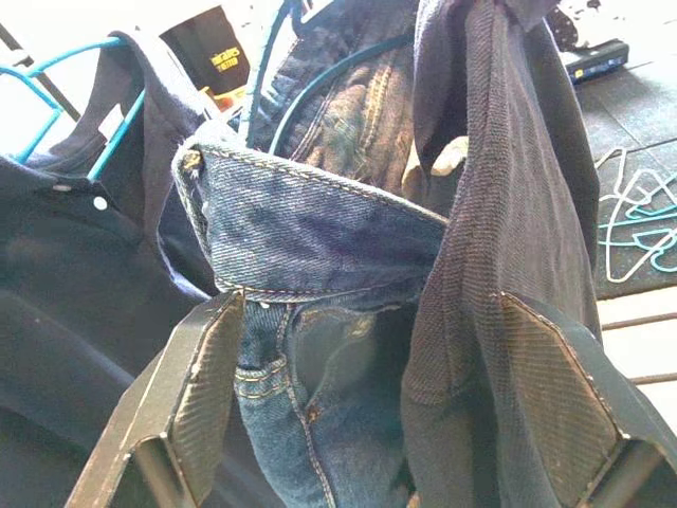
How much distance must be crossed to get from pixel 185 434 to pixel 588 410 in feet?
0.221

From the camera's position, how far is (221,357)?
8.7cm

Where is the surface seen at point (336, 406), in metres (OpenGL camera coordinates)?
(-0.001, -0.068, -0.181)

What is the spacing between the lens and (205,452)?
0.252 ft

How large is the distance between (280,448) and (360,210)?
91 mm

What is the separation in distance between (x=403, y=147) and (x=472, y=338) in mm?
110

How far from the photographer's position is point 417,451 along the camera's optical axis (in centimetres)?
12.4

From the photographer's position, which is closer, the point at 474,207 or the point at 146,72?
the point at 474,207

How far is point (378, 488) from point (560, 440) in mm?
120

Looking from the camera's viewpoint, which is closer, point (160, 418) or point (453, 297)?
point (160, 418)

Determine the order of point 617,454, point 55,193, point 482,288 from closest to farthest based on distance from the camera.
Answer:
1. point 617,454
2. point 482,288
3. point 55,193

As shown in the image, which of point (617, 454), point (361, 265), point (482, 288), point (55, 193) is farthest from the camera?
point (55, 193)

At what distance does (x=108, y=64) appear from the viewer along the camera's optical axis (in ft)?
1.136

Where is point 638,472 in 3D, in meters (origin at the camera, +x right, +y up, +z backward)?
(0.046, -0.035, -0.065)

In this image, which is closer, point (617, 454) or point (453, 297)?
point (617, 454)

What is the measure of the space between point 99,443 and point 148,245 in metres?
0.295

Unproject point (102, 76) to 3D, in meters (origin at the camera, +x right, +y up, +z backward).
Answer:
(-0.190, 0.136, -0.345)

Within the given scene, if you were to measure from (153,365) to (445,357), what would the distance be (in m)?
0.071

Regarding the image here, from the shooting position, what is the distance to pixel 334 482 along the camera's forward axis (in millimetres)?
165

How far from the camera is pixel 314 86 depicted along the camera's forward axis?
21.3 centimetres

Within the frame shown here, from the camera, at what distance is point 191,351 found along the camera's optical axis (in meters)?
0.079

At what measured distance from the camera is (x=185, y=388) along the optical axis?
0.073 m

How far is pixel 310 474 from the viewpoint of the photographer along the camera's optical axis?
0.161m
